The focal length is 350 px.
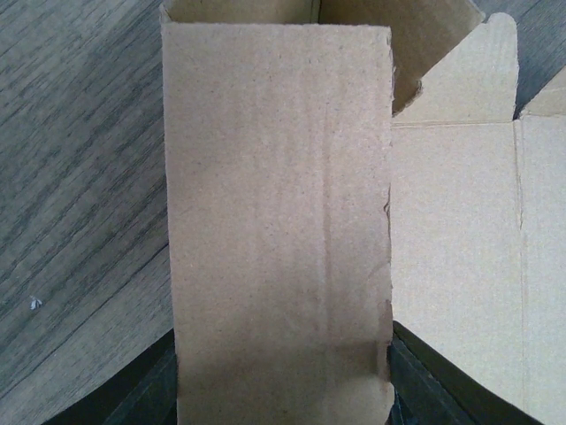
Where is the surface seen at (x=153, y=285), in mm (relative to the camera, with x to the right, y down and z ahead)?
(-63, 33, 163)

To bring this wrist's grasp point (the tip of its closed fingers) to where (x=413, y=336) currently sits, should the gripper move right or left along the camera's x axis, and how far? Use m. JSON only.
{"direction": "right", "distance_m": 0.028}

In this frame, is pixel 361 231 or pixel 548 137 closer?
pixel 361 231

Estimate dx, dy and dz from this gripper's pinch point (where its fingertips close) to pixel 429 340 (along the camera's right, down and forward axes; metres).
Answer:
(0.072, 0.029, 0.081)

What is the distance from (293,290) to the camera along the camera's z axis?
76 millimetres

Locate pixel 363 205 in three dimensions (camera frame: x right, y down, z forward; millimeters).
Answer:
(17, -2, 77)

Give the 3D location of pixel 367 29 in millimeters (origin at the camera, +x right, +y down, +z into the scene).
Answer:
(17, -40, 74)

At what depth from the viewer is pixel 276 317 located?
7.6 cm

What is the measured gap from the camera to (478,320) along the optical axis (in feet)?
0.58

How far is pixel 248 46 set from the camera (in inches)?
2.84

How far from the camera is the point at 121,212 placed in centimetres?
16.1

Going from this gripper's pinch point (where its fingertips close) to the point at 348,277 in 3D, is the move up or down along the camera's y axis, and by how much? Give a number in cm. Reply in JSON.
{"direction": "up", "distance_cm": 2.1}

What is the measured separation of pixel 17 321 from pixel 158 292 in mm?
66

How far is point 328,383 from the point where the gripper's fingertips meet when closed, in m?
0.02

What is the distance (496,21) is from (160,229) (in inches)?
6.77

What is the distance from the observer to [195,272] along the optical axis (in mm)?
73

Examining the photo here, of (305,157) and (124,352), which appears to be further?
(124,352)

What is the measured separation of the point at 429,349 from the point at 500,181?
139mm

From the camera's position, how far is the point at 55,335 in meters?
0.16

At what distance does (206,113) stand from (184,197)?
0.02 meters

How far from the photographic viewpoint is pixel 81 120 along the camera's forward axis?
0.519 feet

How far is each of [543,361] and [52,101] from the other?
27.7 centimetres

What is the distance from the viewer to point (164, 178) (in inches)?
6.39

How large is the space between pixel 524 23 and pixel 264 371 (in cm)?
20.8

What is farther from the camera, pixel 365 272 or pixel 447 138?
pixel 447 138
